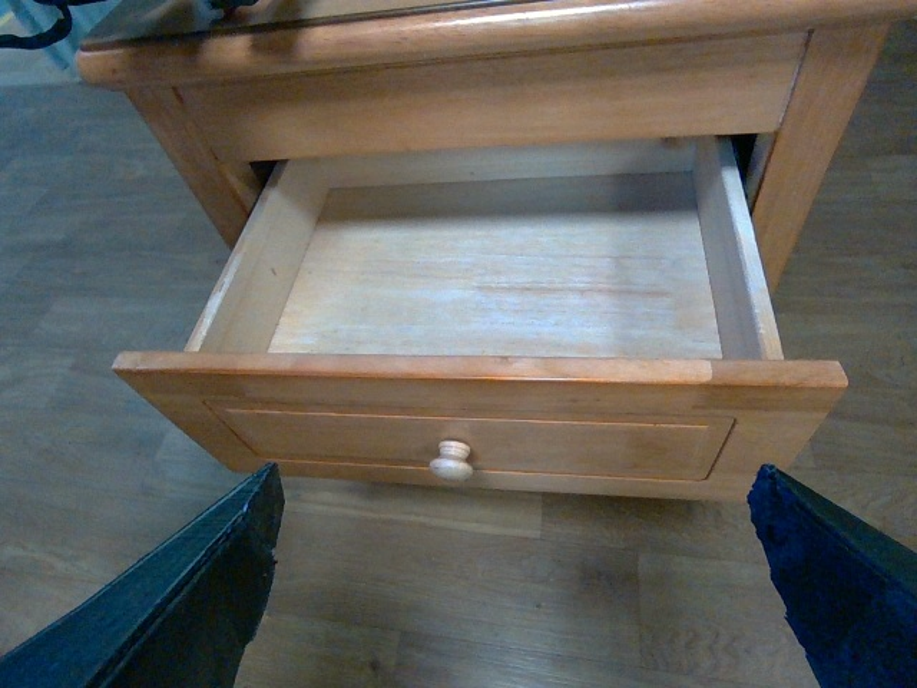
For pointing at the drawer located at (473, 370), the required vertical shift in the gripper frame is down.
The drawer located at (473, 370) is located 18.3 centimetres from the end effector's fingertips.
